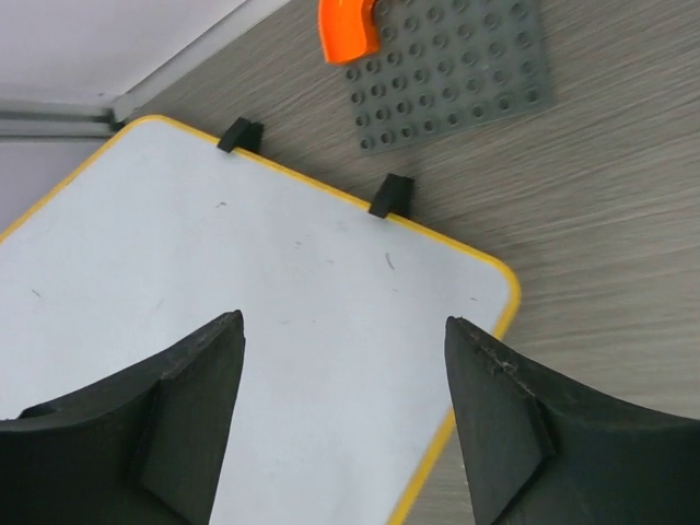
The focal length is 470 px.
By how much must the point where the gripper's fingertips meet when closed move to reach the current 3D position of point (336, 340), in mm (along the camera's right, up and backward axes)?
(-6, -28, -131)

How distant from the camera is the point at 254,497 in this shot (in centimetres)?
24.4

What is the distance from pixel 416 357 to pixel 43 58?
375 mm

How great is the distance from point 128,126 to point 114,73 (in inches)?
2.88

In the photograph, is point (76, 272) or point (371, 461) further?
point (76, 272)

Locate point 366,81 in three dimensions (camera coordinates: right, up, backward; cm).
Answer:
(1.2, 12.3, -32.2)

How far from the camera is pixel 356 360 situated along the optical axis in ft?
0.894

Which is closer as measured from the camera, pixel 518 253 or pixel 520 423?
pixel 520 423

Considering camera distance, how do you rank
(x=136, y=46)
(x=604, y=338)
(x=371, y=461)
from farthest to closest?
(x=136, y=46) > (x=604, y=338) > (x=371, y=461)

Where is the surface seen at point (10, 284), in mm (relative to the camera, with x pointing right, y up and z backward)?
(-240, -16, -331)

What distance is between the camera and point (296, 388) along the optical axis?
270mm

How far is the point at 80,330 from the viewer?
0.306 m

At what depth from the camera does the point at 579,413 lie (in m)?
0.069

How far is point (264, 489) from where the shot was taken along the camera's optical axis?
24.5 cm

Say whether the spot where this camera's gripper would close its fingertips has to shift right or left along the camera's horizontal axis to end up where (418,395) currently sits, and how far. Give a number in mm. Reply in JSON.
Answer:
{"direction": "right", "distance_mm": 39}

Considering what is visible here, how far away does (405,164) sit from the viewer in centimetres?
33.0

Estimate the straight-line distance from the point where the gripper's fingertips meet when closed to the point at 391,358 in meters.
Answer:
0.128

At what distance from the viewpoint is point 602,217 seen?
0.273 metres

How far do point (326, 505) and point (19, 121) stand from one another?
44.3 cm

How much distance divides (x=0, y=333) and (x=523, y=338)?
34.9cm

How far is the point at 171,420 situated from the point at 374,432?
7.05 inches

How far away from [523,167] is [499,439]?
0.230 meters

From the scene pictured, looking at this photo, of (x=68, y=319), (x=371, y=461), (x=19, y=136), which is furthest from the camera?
(x=19, y=136)

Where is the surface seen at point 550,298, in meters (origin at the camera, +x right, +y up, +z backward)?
(0.128, -0.023, -0.299)

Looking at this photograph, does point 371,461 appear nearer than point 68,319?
Yes

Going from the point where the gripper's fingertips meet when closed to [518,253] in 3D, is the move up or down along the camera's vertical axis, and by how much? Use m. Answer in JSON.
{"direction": "up", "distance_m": 0.025}

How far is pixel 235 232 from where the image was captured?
329 millimetres
